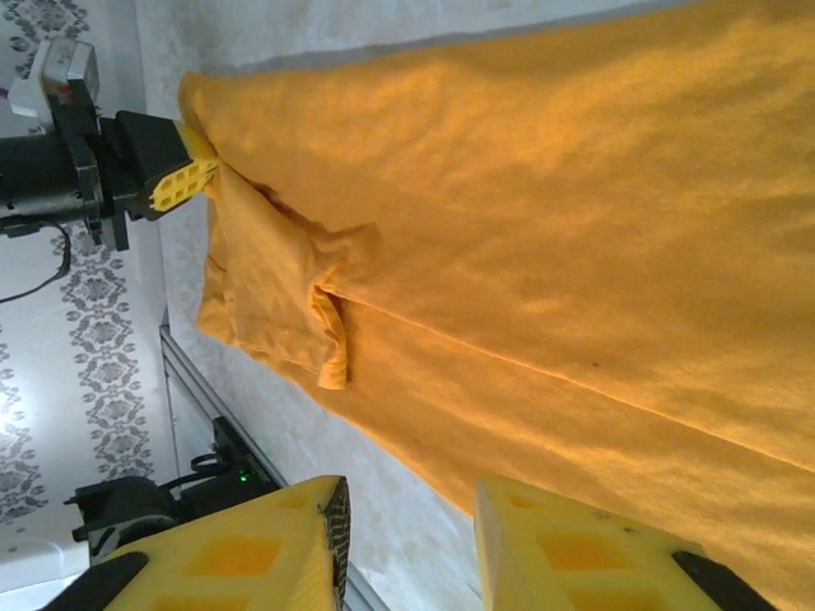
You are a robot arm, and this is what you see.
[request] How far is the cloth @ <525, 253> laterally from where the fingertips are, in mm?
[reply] right 42 millimeters
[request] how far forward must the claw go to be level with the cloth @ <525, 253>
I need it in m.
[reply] roughly 0.104 meters
